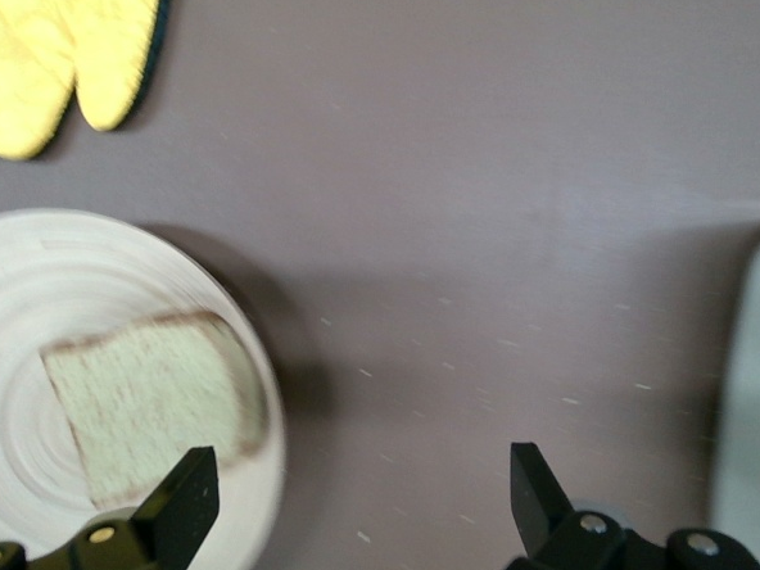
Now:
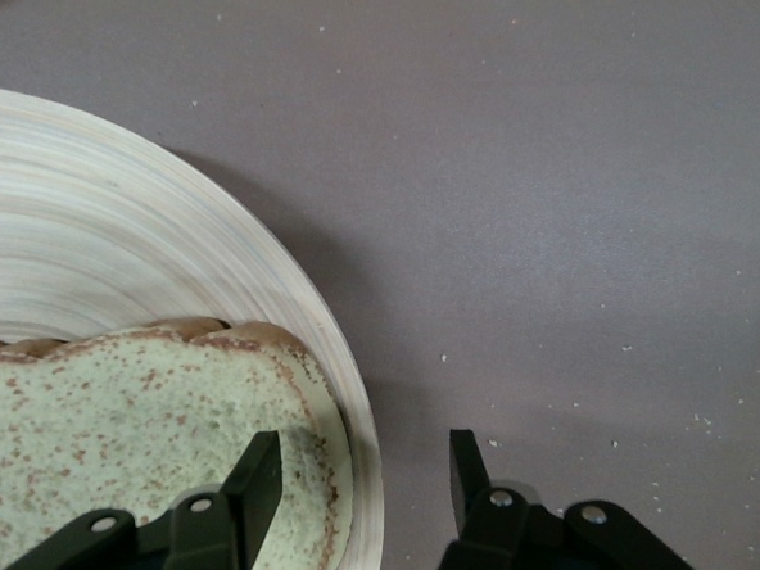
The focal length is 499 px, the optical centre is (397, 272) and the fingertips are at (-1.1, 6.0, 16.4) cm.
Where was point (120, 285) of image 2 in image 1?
[130, 301]
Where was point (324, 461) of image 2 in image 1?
[236, 379]
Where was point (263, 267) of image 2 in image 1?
[195, 282]
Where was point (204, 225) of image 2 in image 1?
[160, 262]
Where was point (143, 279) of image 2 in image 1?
[137, 297]
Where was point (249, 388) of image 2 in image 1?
[193, 345]
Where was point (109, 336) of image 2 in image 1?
[122, 329]
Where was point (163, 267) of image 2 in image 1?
[146, 289]
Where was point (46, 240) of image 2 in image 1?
[86, 285]
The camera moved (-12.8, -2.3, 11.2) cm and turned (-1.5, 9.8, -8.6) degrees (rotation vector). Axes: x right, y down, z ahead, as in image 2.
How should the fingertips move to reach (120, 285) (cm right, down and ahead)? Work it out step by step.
In image 1: (130, 301)
Lens distortion: small
Without the rotation = (130, 301) rotated by (1.5, -9.8, 8.6) degrees = (8, 239)
Parallax in x = 8 - 120 = -112 px
Pixels from centre = 8 - 397 = -389 px
Depth = (focal length * move right - pixels from centre * move ahead) / parallax = (499 * (-12.8) - (-389) * 11.2) / (-112) = (-6387.2 - (-4356.8)) / (-112) = -2030.4 / (-112) = 18.1 cm
Right of the camera: about -10.2 cm
Down from the camera: about 0.5 cm
Offset = (right, down, depth) - fingertips = (-10.2, 0.5, 18.1) - (-1.1, 6.0, 16.4) = (-9.1, -5.5, 1.7) cm
Is that point where the fingertips would close? no
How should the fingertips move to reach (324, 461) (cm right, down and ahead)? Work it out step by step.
In image 1: (236, 379)
Lens distortion: small
Without the rotation = (236, 379) rotated by (1.5, -9.8, 8.6) degrees = (122, 339)
Parallax in x = 122 - 324 = -202 px
Pixels from centre = 122 - 397 = -275 px
Depth = (focal length * move right - pixels from centre * move ahead) / parallax = (499 * (-12.8) - (-275) * 11.2) / (-202) = (-6387.2 - (-3080)) / (-202) = -3307.2 / (-202) = 16.4 cm
Right of the camera = (x - centre x) * depth / focal length = (324 - 397) * 16.4 / 499 = -2.4 cm
Down from the camera = (y - centre y) * depth / focal length = (461 - 272) * 16.4 / 499 = 6.2 cm
Offset = (right, down, depth) - fingertips = (-2.4, 6.2, 16.4) - (-1.1, 6.0, 16.4) = (-1.3, 0.2, 0.0) cm
Is that point where the fingertips would close? yes
